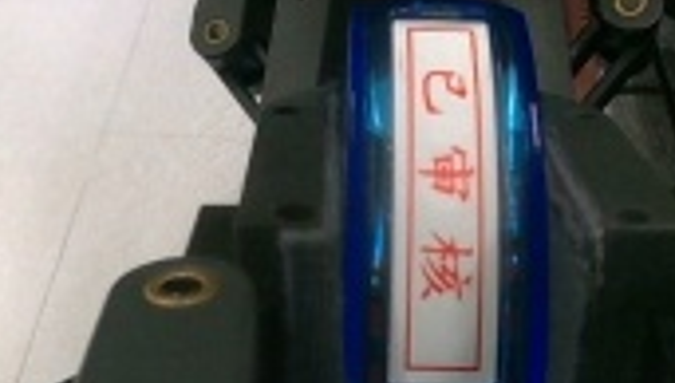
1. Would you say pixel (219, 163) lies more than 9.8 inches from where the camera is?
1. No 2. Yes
2. Yes
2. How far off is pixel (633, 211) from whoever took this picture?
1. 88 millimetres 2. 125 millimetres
1. 88 millimetres
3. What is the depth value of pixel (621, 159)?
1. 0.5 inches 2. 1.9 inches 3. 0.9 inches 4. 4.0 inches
4. 4.0 inches
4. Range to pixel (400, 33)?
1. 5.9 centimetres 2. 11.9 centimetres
2. 11.9 centimetres
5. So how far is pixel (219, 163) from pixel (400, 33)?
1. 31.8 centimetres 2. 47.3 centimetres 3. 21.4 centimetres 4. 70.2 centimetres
3. 21.4 centimetres
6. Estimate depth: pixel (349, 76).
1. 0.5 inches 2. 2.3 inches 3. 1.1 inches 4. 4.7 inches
4. 4.7 inches
